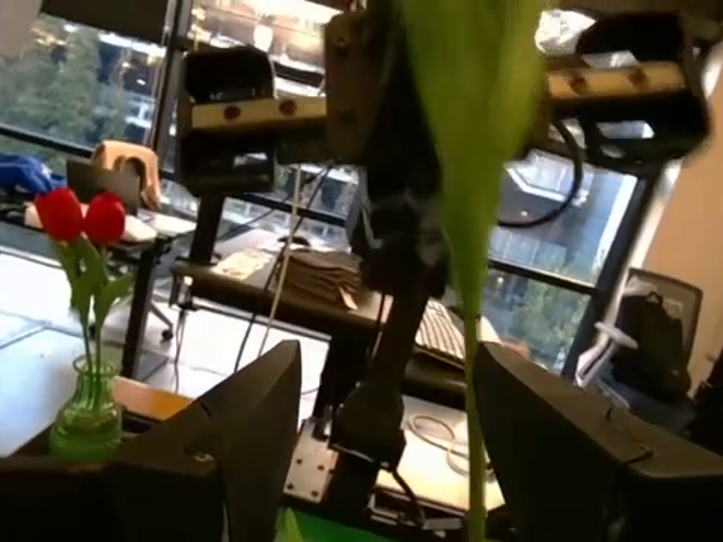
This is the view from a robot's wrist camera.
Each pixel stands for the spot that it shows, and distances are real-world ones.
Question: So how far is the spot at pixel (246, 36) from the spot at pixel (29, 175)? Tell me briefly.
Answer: It's about 1.64 meters.

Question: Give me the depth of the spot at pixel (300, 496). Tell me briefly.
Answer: 0.58 meters or so.

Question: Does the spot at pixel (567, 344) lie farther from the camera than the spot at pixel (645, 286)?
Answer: yep

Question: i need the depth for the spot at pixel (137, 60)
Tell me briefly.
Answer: 3.09 meters or so.

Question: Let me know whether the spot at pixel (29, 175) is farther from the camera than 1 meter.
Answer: yep

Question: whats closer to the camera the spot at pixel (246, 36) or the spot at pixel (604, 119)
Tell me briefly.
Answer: Looks like the spot at pixel (604, 119).

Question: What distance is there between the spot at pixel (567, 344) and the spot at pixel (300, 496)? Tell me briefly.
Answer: approx 3.36 meters

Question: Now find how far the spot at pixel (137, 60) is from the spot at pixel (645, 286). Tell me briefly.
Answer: It comes to 3.30 meters.

